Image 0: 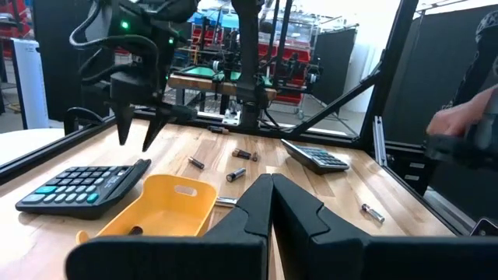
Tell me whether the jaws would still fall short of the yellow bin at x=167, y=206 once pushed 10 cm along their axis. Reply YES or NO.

YES

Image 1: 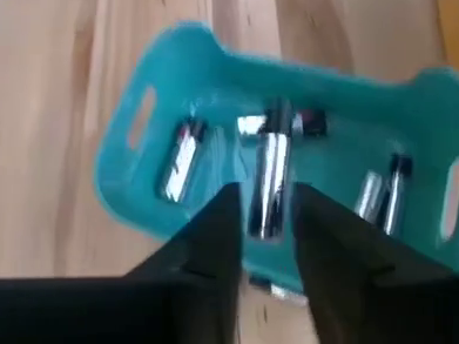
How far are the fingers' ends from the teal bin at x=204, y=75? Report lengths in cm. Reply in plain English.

The gap from the gripper tips to the teal bin at x=204, y=75 is around 12.6 cm.

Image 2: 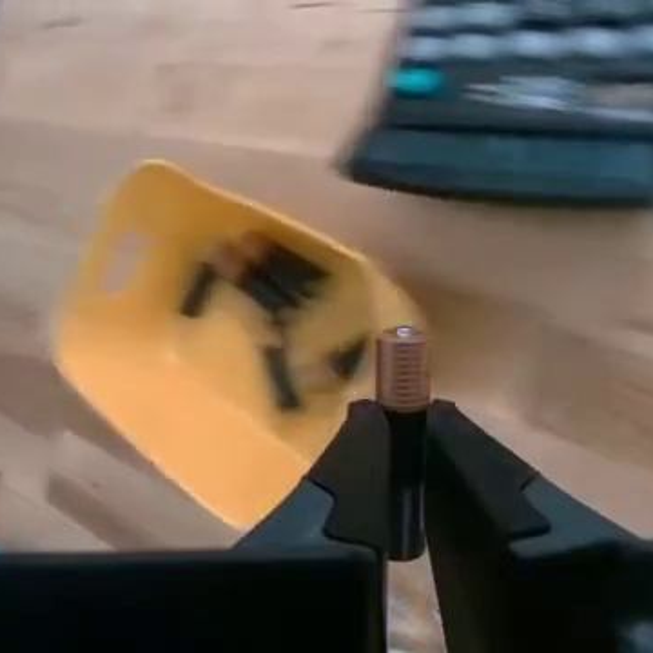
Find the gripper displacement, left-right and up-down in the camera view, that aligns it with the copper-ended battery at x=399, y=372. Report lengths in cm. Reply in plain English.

In the plane perpendicular to the gripper's axis, the tool must move to align with the copper-ended battery at x=399, y=372 by 0.2 cm to the left and 1.4 cm up.

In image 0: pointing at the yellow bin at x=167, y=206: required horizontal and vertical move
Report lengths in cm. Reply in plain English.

The alignment correction needed for the yellow bin at x=167, y=206 in the gripper frame is 13.1 cm to the left and 15.5 cm down.

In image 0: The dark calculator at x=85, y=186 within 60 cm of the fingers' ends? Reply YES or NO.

YES

